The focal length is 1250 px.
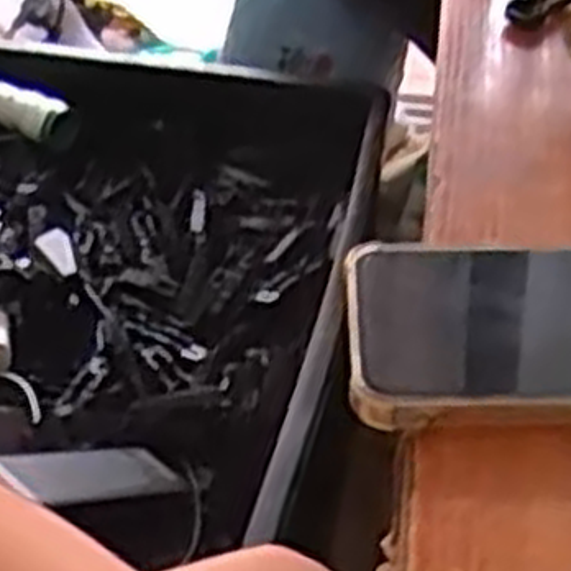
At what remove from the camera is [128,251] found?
1.034m

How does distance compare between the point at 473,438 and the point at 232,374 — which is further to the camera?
the point at 232,374

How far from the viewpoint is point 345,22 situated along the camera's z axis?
3.831 ft

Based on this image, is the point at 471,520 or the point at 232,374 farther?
the point at 232,374

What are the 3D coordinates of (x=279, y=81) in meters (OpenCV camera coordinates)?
(-0.006, -0.187, 1.139)

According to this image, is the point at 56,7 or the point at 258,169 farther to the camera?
the point at 56,7

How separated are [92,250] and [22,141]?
0.149 meters

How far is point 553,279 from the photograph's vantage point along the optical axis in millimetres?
429

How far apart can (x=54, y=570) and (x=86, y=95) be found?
37.45 inches

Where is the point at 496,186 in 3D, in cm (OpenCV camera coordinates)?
(8.8, -4.1, 51.6)

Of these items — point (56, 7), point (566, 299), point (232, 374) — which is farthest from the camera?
point (56, 7)

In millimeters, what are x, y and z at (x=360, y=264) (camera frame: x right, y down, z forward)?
(27, -7, 445)

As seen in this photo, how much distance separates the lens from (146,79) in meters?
1.143

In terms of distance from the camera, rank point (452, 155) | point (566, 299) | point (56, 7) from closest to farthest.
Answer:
point (566, 299) → point (452, 155) → point (56, 7)

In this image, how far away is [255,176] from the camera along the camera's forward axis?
3.621 ft

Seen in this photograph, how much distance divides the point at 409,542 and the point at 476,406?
0.163 ft

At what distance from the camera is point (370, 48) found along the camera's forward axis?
1.172 metres

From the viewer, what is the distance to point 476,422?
395 mm

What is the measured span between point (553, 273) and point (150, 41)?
1056mm

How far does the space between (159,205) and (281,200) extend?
0.103 meters

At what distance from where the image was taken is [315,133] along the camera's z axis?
1.104 m

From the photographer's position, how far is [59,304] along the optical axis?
3.114 feet

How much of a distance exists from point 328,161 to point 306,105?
0.063 meters
